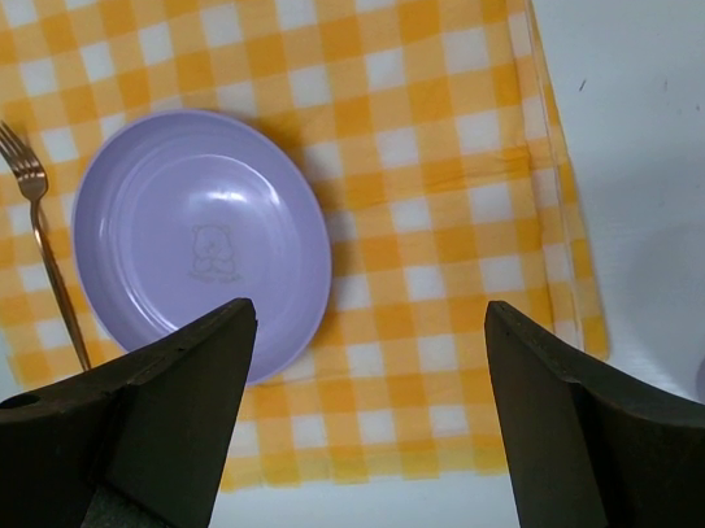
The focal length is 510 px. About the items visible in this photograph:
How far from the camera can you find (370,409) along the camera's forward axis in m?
0.368

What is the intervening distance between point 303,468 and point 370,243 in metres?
0.178

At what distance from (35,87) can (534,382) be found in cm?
42.9

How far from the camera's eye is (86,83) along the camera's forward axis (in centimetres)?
38.0

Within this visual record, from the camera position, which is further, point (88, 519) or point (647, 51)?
point (647, 51)

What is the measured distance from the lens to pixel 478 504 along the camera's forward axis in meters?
0.374

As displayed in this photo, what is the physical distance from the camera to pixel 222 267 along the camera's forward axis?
38.0 cm

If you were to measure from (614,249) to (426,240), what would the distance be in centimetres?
11.9

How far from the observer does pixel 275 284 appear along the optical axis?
0.369 m

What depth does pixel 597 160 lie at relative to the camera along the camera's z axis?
30.1 cm

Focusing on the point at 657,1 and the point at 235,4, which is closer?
the point at 657,1

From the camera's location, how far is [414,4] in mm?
305

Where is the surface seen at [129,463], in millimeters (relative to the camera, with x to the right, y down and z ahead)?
(-35, 32, 84)

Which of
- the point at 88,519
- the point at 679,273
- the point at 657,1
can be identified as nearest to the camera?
the point at 88,519

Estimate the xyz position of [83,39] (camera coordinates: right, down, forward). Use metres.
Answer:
(-0.193, -0.162, 0.372)

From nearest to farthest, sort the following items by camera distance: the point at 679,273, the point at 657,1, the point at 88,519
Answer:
the point at 88,519 < the point at 657,1 < the point at 679,273

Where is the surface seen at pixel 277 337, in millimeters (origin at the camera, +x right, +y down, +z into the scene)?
(-53, 53, 372)

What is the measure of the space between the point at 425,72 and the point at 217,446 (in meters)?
0.260

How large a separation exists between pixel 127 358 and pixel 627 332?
12.21 inches

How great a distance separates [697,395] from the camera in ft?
1.025

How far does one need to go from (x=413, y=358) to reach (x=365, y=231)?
0.094m

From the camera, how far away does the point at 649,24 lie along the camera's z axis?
0.277 meters

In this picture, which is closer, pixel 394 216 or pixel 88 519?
pixel 88 519
